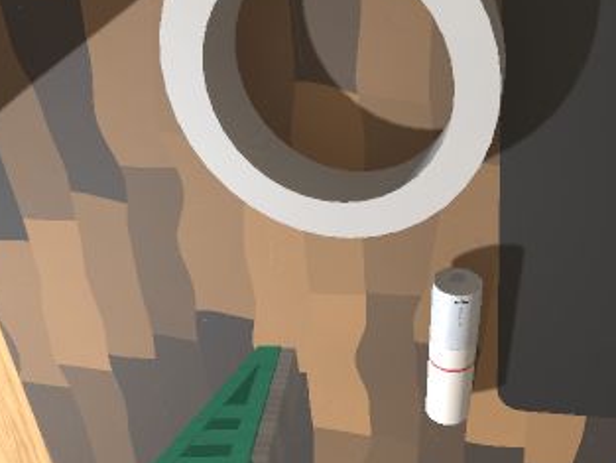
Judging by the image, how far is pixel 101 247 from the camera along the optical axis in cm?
28.9

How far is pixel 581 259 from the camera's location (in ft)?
0.727

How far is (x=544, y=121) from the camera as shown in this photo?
20.3 centimetres

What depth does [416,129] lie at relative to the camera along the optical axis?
0.717 feet

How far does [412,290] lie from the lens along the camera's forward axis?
0.252 metres

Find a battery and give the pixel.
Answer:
[453, 343]

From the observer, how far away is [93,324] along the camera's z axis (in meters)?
0.314

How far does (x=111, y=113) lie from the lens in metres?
0.254

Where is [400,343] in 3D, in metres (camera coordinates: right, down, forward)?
(0.039, 0.047, 0.267)

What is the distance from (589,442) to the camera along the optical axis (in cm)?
26.2
